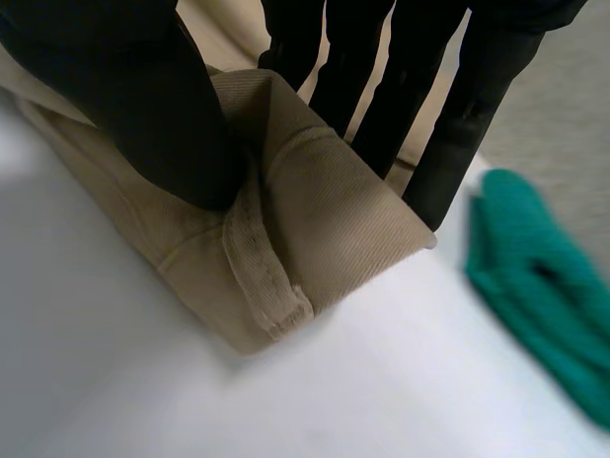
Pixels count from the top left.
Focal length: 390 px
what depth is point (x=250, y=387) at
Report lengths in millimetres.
128 millimetres.

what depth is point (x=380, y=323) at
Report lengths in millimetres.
193 millimetres.

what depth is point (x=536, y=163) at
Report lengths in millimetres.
609 millimetres.

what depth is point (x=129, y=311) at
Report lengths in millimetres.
116 millimetres.

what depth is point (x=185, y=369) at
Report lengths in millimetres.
117 millimetres.

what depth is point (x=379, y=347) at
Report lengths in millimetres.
181 millimetres.

